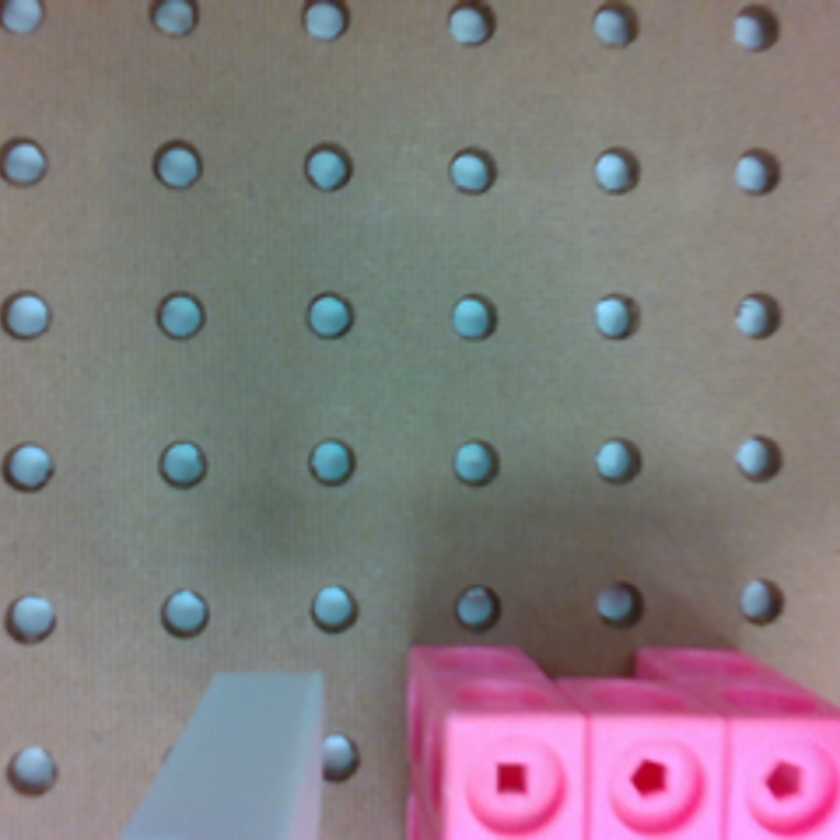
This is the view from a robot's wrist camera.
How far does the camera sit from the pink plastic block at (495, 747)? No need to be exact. 6 inches
